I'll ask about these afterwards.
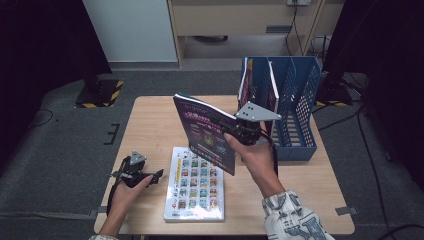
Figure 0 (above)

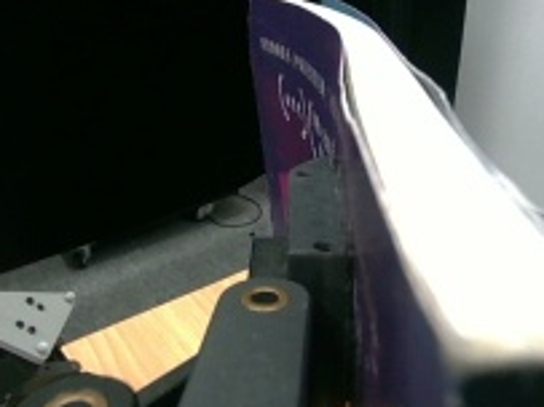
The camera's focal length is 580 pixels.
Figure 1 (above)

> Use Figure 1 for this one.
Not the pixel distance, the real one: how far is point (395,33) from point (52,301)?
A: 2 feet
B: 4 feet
B
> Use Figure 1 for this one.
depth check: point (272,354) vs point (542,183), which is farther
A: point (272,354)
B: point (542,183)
B
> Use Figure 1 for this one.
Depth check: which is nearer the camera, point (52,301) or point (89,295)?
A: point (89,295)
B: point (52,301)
B
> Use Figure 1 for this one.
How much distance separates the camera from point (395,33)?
5 feet
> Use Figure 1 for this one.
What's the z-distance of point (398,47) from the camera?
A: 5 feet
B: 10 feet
A
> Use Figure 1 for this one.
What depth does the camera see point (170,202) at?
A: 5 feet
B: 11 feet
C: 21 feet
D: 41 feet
A
